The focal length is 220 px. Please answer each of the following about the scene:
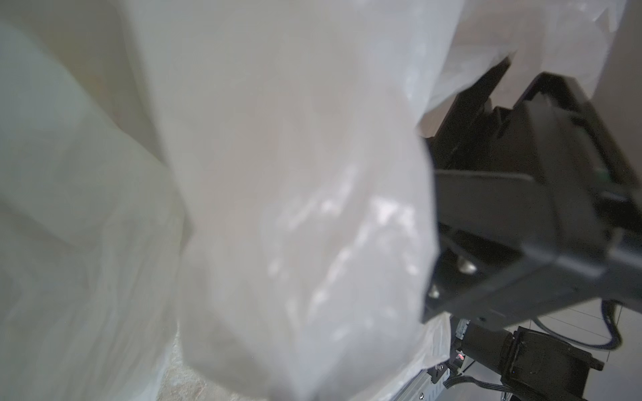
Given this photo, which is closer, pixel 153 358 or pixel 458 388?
pixel 153 358

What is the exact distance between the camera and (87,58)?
0.322ft

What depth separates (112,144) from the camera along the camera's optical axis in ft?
0.351

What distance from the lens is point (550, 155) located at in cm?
6.0

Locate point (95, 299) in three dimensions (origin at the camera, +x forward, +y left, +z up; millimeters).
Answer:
(111, 109, -43)

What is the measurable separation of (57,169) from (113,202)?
23 mm

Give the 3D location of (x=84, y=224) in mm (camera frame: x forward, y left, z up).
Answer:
(105, 108, -7)

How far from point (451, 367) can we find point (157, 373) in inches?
17.21

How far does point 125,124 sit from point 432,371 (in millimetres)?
456

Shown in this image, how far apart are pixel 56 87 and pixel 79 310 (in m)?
0.095

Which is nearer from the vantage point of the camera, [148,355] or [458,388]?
[148,355]

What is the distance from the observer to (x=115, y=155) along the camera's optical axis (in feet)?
0.355

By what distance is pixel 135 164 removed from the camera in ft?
0.371

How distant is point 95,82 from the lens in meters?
0.101

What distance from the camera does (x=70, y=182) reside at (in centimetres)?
10.1

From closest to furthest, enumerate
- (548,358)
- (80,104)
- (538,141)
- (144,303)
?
(538,141), (80,104), (144,303), (548,358)

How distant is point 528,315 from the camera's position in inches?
2.98

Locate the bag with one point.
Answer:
[295,208]
